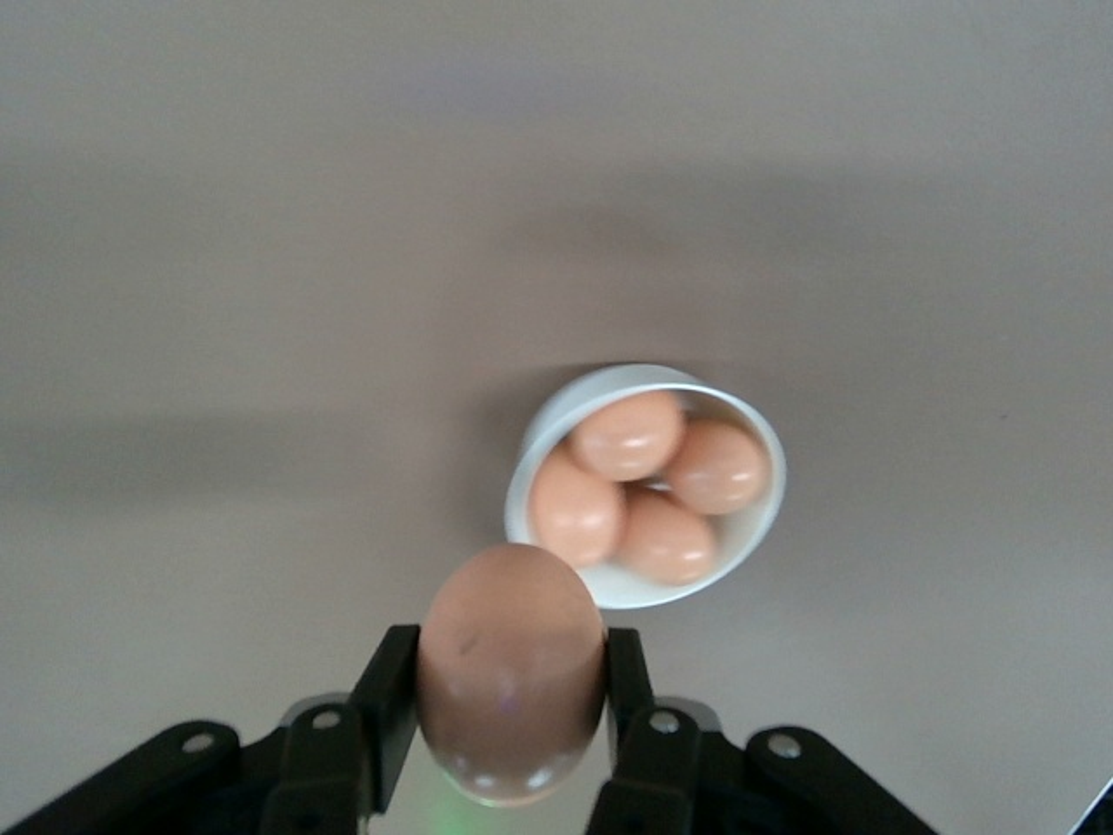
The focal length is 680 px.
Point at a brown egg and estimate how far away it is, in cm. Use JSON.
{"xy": [512, 630], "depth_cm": 13.6}
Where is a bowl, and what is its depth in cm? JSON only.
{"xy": [616, 587], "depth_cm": 31.5}
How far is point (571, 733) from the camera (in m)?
0.134
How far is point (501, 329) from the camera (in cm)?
28.6
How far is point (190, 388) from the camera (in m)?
0.276
